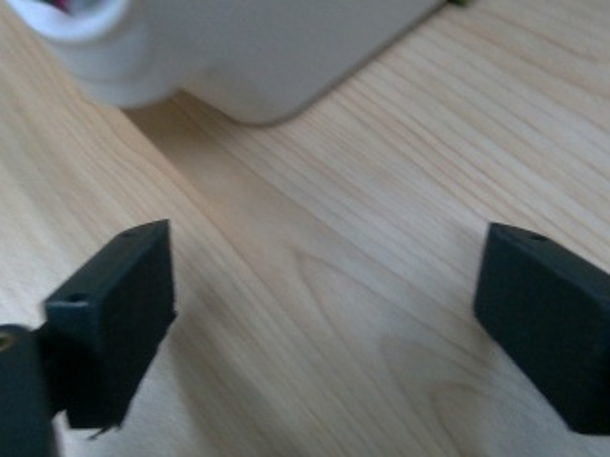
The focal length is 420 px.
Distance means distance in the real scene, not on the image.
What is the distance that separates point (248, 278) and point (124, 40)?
62 mm

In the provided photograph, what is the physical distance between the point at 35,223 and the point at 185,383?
6.7 centimetres

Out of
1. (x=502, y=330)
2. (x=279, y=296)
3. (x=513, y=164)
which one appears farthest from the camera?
(x=513, y=164)

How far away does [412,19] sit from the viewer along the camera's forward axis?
0.496ft

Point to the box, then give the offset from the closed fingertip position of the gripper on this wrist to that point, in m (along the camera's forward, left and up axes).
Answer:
(195, 46), offset (-0.025, 0.026, 0.046)

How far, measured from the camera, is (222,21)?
88 millimetres

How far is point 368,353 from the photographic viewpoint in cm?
10.1

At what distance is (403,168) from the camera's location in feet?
0.42

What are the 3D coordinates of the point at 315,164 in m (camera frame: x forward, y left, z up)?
(0.128, -0.003, 0.020)

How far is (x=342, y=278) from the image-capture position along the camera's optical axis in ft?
0.36

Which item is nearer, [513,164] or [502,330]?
[502,330]

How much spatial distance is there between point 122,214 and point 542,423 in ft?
0.39

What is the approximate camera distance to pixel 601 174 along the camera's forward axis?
0.13m

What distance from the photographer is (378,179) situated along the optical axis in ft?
0.41

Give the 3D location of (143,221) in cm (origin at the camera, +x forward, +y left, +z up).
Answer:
(11.8, 4.7, 0.2)

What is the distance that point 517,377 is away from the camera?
9.9cm

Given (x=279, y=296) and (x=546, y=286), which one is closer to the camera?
(x=546, y=286)

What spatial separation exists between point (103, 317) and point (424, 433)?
0.07 metres
